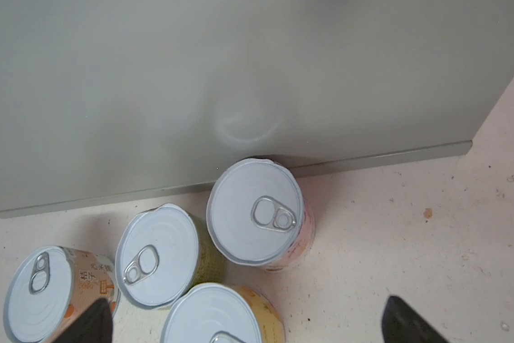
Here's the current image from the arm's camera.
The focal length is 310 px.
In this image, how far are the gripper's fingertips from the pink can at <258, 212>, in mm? 132
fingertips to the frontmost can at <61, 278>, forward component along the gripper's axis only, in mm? 126
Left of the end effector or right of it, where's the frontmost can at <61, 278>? left
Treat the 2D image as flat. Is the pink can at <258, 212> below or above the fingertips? above
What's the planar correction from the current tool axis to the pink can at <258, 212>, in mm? 14 right, 58 down
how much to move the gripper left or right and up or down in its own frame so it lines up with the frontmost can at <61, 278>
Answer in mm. 153 left, 131 down
